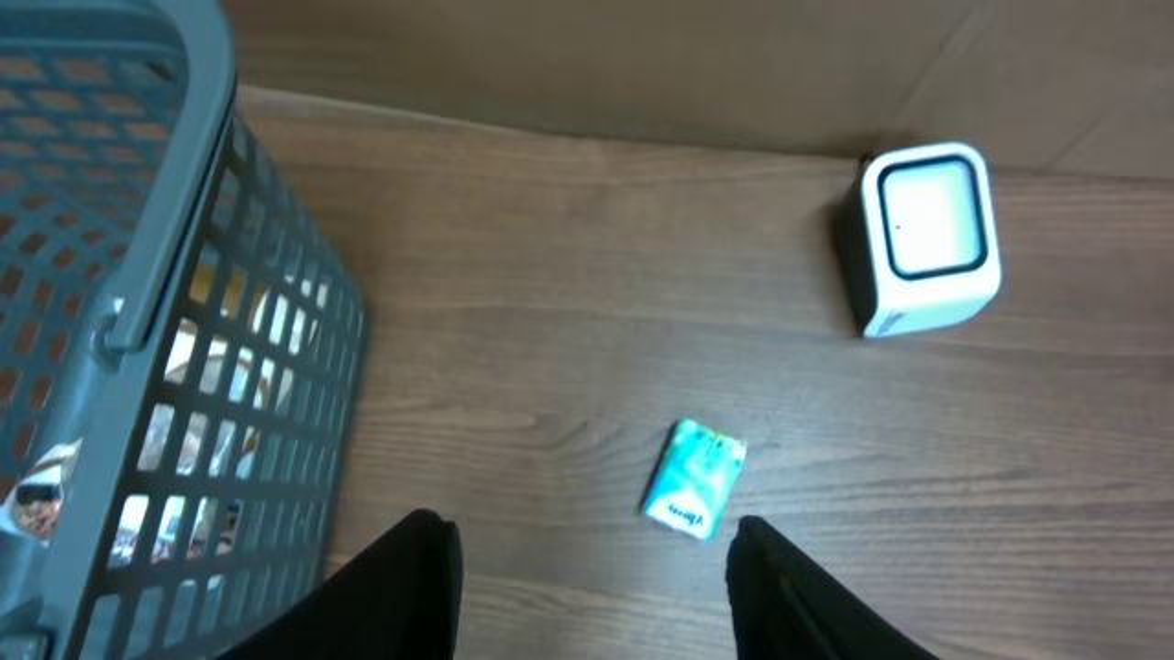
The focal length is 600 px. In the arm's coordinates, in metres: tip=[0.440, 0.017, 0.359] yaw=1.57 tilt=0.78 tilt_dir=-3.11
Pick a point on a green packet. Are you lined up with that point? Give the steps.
Green packet: at (699, 470)
Where the gripper would land if lowered straight down: (601, 531)
Gap right in the image ≈ 0.069 m
Gap up in the image ≈ 0.042 m
Image right, in the arm's axes = (cos(yaw), sin(yaw)) = (cos(1.57), sin(1.57)) = (0.001, 1.000)
Image up, in the arm's axes = (-sin(yaw), cos(yaw)) = (-1.000, 0.001)
Move = gap right * image right + gap up * image up = 0.069 * (0.001, 1.000) + 0.042 * (-1.000, 0.001) = (-0.042, 0.069) m
Target = tip + move = (0.440, 0.017) + (-0.042, 0.069) = (0.398, 0.086) m
Length of the move = sqrt((-0.042)^2 + 0.069^2) = 0.081 m
Lined up (within 0.02 m)? 0.081 >= 0.02, so no
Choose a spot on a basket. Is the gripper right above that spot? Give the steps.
Basket: at (160, 184)
Where the gripper would land if lowered straight down: (601, 531)
Gap right in the image ≈ -0.162 m
Gap up in the image ≈ 0.121 m
Image right, in the arm's axes = (cos(yaw), sin(yaw)) = (cos(1.57), sin(1.57)) = (0.001, 1.000)
Image up, in the arm's axes = (-sin(yaw), cos(yaw)) = (-1.000, 0.001)
Move = gap right * image right + gap up * image up = -0.162 * (0.001, 1.000) + 0.121 * (-1.000, 0.001) = (-0.121, -0.162) m
Target = tip + move = (0.440, 0.017) + (-0.121, -0.162) = (0.319, -0.145) m
Length of the move = sqrt((-0.121)^2 + (-0.162)^2) = 0.202 m
Lined up (within 0.02 m)? 0.202 >= 0.02, so no
